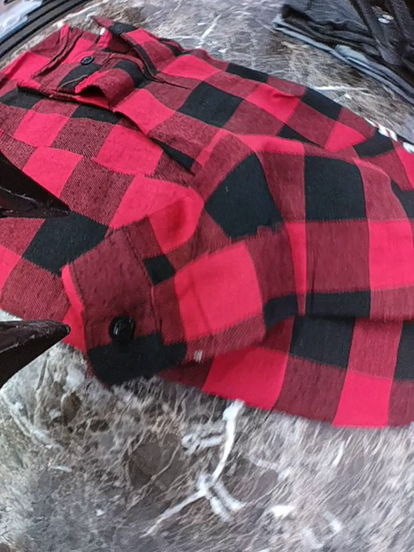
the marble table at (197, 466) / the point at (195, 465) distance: 1 mm.
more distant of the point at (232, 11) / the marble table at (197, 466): The point at (232, 11).
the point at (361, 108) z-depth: 249 mm.
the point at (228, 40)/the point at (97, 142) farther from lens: The point at (228, 40).
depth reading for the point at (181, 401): 141 mm.
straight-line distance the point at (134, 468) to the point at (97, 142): 197 mm.
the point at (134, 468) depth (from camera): 125 mm.
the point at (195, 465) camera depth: 130 mm.
